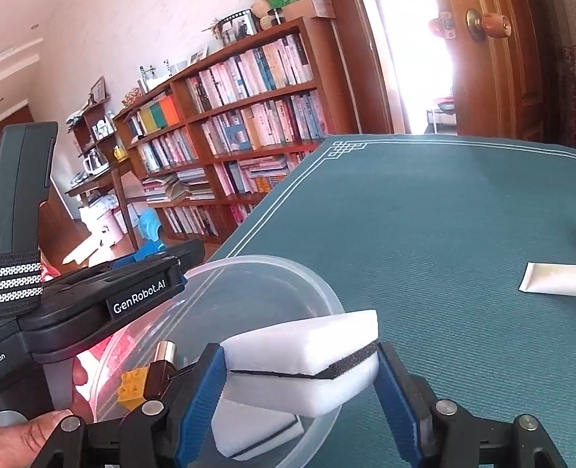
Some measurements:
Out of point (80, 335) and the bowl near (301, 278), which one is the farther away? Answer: the bowl near (301, 278)
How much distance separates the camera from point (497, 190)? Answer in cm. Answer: 30.0 cm
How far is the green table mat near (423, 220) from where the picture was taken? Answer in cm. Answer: 29.5 cm
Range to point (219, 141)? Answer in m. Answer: 1.489 m
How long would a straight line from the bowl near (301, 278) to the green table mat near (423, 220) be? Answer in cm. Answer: 15.7 cm
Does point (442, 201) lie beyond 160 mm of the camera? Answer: yes
